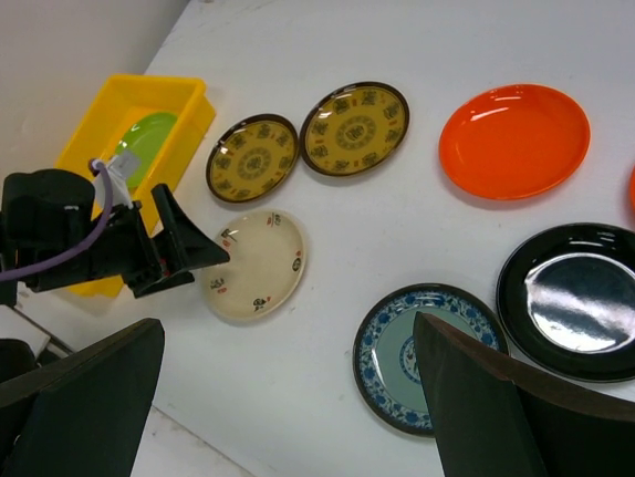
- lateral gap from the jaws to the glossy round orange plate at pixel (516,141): right 24.6 centimeters
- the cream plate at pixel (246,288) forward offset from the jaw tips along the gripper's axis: 25.9 centimeters
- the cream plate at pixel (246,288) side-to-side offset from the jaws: left 6.6 centimeters
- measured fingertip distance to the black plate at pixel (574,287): 36.7 centimeters
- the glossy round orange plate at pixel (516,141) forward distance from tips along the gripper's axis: 33.9 centimeters
